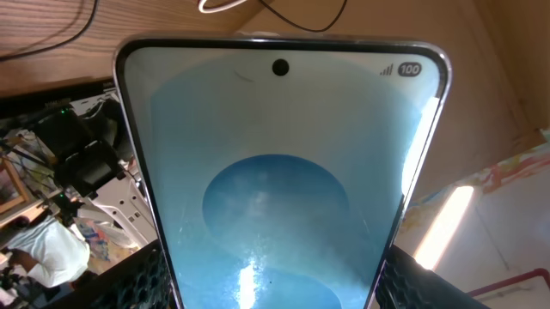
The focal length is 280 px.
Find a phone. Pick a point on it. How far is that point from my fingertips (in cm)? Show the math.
Where the fingertips would meet: at (272, 253), depth: about 9.5 cm
Phone: at (281, 124), depth: about 6.6 cm
Forward = object depth - fingertip depth = 6.6 - 9.5 = -2.9 cm
Right of the fingertips: about 0.2 cm
Down from the fingertips: about -4.1 cm
Straight-line distance = sqrt(forward^2 + right^2 + down^2) = sqrt((-2.9)^2 + 0.2^2 + (-4.1)^2) = 5.0 cm
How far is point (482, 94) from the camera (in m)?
0.768
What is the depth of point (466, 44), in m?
0.728
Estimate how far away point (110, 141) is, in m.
0.468
